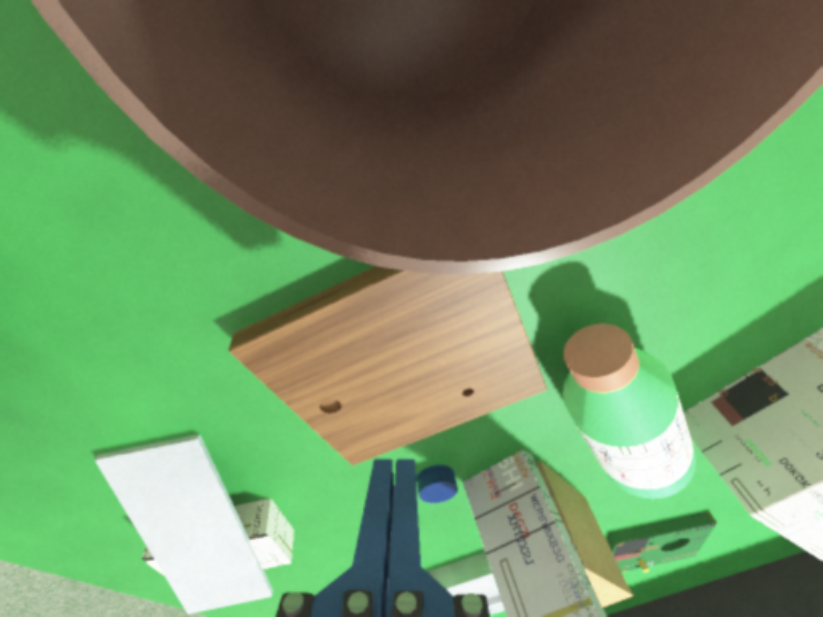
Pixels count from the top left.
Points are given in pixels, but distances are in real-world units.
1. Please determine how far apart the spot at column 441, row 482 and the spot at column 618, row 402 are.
approximately 5 inches
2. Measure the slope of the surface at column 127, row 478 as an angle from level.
approximately 16 degrees
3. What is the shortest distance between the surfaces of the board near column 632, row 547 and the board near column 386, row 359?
approximately 10 inches
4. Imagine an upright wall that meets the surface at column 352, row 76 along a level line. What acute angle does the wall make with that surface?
approximately 90 degrees
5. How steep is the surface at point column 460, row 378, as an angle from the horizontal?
approximately 0 degrees
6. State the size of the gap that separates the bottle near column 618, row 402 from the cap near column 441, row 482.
approximately 4 inches
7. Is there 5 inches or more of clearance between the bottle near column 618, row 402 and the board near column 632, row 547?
yes
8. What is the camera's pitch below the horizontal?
approximately 52 degrees
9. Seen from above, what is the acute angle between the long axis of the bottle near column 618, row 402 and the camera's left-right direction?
approximately 58 degrees
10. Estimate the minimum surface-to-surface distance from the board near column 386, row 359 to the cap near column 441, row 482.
approximately 2 inches
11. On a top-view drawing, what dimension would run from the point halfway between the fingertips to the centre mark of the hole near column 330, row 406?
approximately 2 inches
